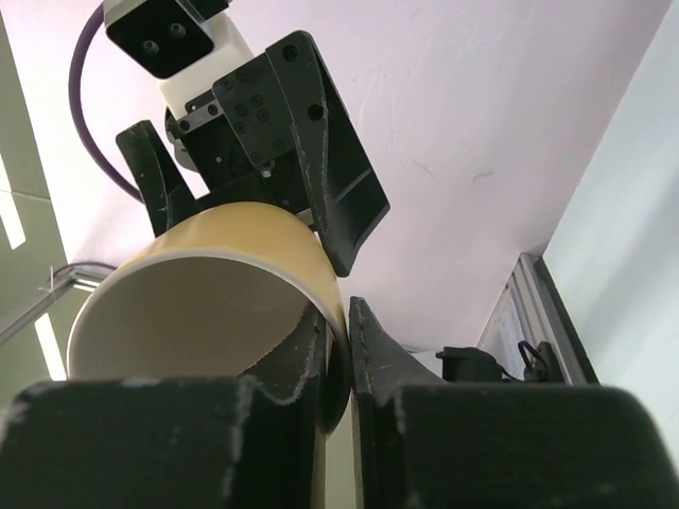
Question: At what distance from the camera does the spot at pixel x=488, y=220 appear? Don't use digits.
Answer: seventy-two centimetres

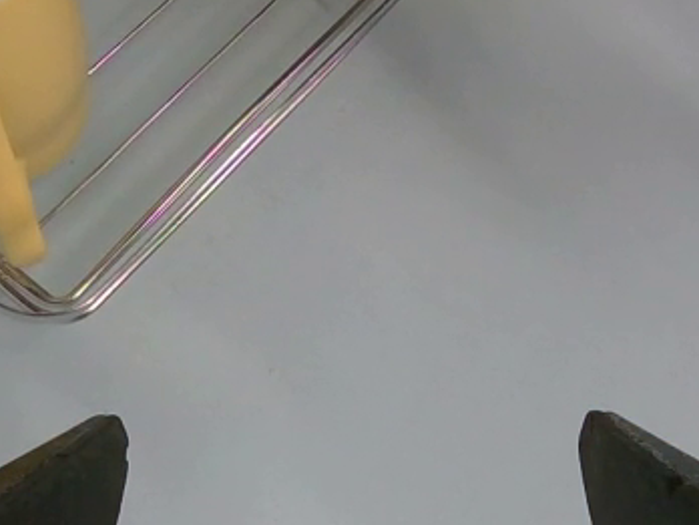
Question: At what distance from the camera does the spot at pixel x=400, y=194 appear? Don't use digits.
Answer: thirty-eight centimetres

